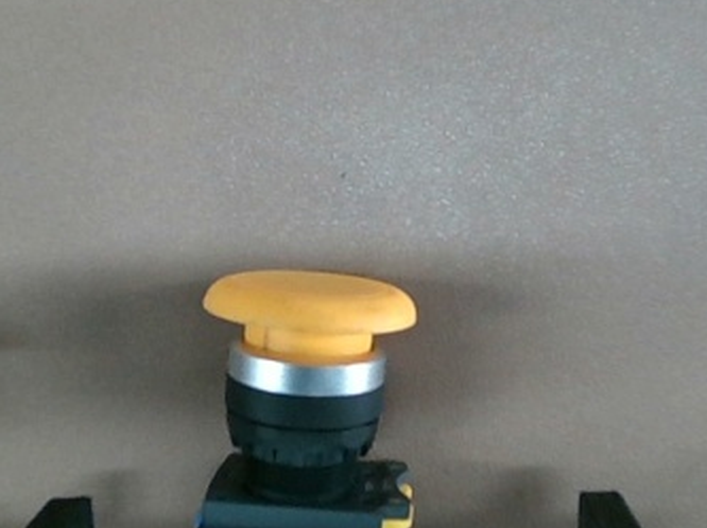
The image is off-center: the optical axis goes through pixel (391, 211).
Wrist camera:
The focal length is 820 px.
Using a camera-centered coordinate system with x right, y down, z forward, where is the yellow button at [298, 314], in centimetres? -> [-1.7, 1.9, 15.1]
